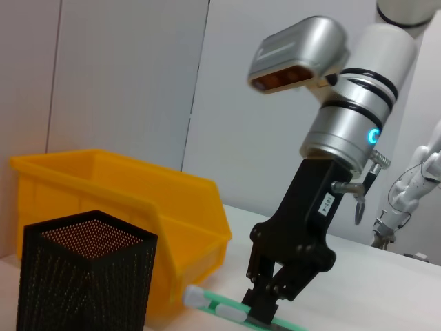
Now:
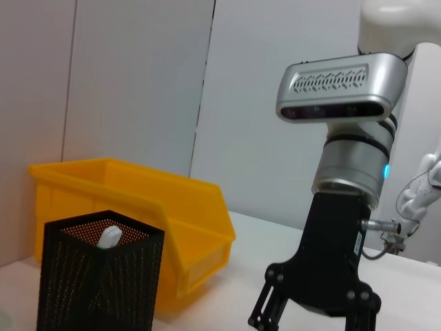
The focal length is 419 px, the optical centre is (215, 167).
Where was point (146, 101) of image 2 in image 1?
[138, 89]
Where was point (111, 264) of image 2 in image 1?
[97, 274]
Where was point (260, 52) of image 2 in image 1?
[258, 39]
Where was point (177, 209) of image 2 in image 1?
[170, 205]
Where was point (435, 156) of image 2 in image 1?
[428, 148]
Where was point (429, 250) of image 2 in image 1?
[419, 242]
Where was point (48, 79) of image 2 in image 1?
[31, 64]
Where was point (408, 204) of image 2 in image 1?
[401, 196]
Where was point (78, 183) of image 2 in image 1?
[64, 179]
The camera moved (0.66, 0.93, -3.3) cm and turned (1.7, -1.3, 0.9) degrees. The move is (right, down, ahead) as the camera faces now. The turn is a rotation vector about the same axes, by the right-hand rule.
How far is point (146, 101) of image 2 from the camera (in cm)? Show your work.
Same point in image 1: (138, 89)
Lens distortion: small
With the camera's turn undone = (138, 89) rotated by (-1.7, 1.3, -0.9) degrees = (147, 103)
Parallax in y = 103 - 101 = 2 px, too small to triangulate
Depth ≈ 71.7 cm
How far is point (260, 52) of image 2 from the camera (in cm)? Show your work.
Same point in image 1: (258, 39)
Lens distortion: small
With the camera's turn undone = (258, 39) rotated by (-1.7, 1.3, -0.9) degrees = (265, 51)
Parallax in x = 265 - 260 = 5 px, too small to triangulate
Depth ≈ 87.5 cm
